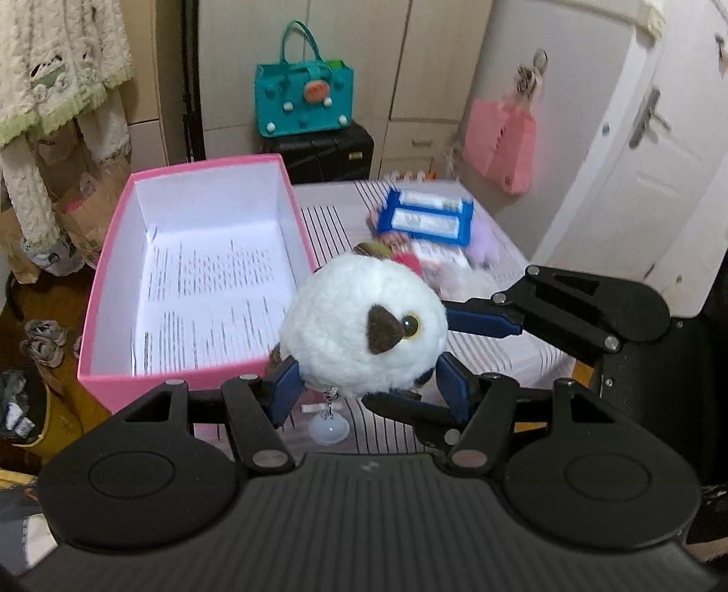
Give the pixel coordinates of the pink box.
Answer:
(196, 273)

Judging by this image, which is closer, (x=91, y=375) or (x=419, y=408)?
(x=419, y=408)

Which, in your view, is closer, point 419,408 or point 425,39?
point 419,408

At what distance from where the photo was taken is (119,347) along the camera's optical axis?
0.848 ft

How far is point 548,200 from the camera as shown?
3.151 feet

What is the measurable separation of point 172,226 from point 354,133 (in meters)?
0.769

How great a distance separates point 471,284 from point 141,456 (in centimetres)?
44.4

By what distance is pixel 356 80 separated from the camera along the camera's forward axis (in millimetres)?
1053

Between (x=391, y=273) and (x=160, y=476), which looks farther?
(x=391, y=273)

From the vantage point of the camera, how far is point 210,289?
0.375 metres

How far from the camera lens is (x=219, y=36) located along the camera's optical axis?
0.763 m

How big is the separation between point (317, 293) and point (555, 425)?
0.103 m

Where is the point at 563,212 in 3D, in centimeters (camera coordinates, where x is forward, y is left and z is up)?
(92.9, -61.6, 21.5)

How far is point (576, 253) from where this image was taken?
109.4cm

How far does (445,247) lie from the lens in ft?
1.522

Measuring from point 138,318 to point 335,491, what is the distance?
0.377 m

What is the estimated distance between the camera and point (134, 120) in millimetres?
925

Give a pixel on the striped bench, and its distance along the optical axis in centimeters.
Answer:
(496, 360), 37.5 centimeters

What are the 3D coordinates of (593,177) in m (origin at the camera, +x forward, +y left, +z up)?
(0.834, -0.688, 0.314)

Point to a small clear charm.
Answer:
[329, 428]
